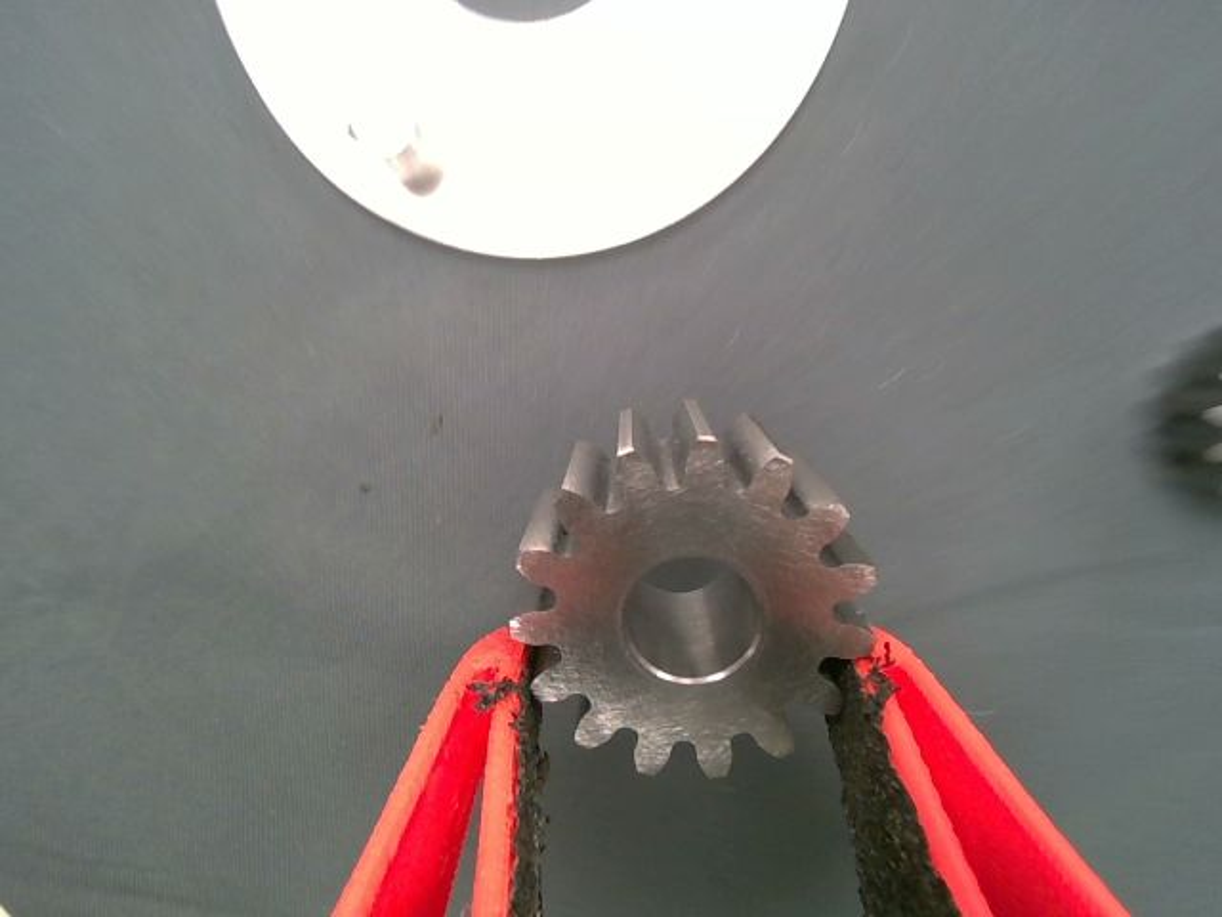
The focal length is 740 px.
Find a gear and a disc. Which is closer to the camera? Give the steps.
Gear: at (736, 602), depth ≈ 9.0 cm
Disc: at (575, 132), depth ≈ 15.3 cm
Depths: 9.0 < 15.3
Closer: gear
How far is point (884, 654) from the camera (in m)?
0.08
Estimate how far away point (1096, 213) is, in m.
0.16
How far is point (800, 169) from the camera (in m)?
0.16
